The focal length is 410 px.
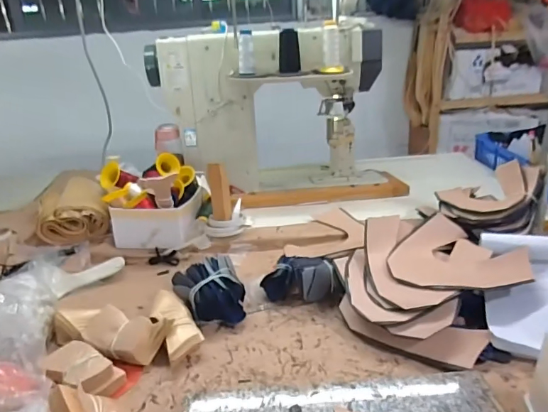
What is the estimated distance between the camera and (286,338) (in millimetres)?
665

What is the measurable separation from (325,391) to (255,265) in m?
0.360

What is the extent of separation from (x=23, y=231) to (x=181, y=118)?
46.2 centimetres

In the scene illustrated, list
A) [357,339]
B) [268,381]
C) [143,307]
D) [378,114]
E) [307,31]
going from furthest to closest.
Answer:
[378,114] > [307,31] > [143,307] > [357,339] > [268,381]

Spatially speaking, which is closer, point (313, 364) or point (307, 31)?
point (313, 364)

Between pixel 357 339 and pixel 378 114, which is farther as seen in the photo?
pixel 378 114

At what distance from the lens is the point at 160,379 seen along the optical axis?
600 mm

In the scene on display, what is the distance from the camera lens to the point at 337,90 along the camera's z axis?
1121 mm

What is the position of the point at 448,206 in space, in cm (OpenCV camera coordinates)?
(37.3, 0.1, 88.8)

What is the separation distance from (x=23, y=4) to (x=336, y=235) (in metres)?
2.252

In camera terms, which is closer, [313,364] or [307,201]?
[313,364]

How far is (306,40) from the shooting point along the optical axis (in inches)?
42.32

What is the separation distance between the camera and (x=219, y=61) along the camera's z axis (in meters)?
1.043

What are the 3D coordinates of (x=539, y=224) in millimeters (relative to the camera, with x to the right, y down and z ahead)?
(550, 37, 858)

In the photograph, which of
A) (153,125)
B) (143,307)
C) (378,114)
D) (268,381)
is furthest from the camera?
(378,114)

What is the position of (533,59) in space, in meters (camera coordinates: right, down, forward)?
(1.336, -0.755, 2.134)

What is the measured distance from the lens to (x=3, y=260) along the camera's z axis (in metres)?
0.891

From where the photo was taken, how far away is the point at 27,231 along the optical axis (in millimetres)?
977

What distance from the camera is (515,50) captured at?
6.967ft

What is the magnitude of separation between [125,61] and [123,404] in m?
0.850

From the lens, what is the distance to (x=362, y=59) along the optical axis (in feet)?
3.470

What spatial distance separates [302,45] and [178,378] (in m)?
0.853

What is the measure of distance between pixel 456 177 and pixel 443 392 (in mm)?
684
